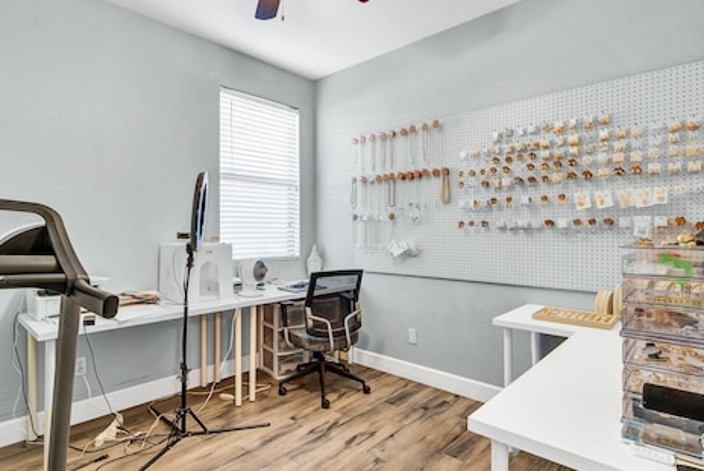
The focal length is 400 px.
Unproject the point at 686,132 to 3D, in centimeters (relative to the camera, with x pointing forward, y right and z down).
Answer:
(217, 176, -54)

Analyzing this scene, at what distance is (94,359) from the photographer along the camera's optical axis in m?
2.61

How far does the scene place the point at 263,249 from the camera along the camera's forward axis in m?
3.67

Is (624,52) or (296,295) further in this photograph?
(296,295)

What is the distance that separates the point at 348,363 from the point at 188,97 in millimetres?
2691

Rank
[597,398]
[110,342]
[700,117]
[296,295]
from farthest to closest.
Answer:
[296,295], [110,342], [700,117], [597,398]

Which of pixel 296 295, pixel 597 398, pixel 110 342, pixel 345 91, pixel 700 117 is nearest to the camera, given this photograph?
pixel 597 398

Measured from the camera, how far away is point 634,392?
97 cm

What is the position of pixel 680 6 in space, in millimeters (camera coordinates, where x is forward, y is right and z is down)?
(2205, 1761, -1231)

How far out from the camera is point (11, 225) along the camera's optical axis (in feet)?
7.46

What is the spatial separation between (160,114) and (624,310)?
10.0 feet

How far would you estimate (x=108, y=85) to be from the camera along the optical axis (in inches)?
105

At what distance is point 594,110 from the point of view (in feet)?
8.05

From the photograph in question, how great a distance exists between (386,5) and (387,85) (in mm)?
809

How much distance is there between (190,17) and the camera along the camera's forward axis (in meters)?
2.83

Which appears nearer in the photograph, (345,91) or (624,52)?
(624,52)

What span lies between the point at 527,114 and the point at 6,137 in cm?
326

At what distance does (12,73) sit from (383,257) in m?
2.87

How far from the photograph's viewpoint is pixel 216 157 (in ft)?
10.8

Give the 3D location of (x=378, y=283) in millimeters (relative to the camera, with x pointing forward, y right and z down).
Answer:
(3604, 228, 432)

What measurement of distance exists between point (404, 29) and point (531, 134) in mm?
1280

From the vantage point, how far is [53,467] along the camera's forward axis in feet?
3.81

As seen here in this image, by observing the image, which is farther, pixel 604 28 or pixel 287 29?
pixel 287 29
